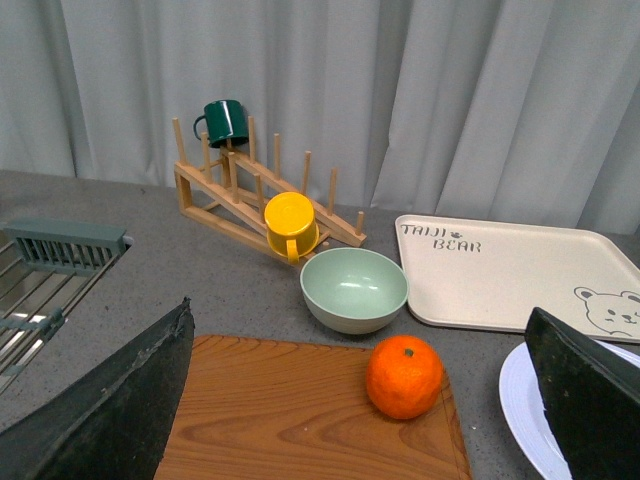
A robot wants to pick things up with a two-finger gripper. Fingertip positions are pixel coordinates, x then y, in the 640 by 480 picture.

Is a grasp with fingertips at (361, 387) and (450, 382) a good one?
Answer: Yes

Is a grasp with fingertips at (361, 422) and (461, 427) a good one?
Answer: No

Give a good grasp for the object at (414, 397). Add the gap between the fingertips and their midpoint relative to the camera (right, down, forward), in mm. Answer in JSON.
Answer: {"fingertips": [[358, 363], [450, 392]], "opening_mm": 90, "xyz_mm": [81, 127, 386]}

